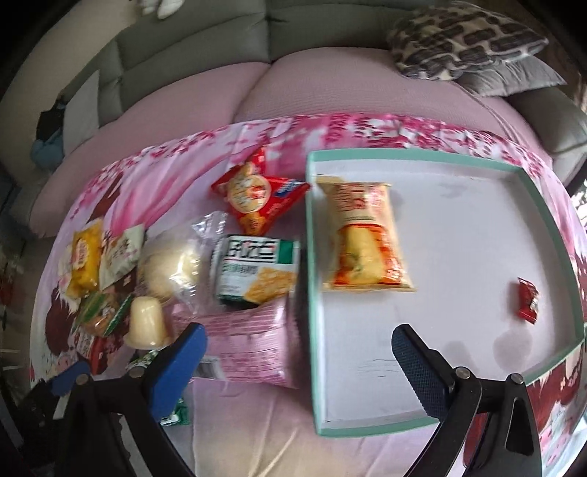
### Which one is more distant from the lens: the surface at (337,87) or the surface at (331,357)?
the surface at (337,87)

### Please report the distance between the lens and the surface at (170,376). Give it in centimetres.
6.7 cm

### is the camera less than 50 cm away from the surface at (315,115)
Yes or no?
yes

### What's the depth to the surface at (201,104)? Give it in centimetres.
40.7 cm

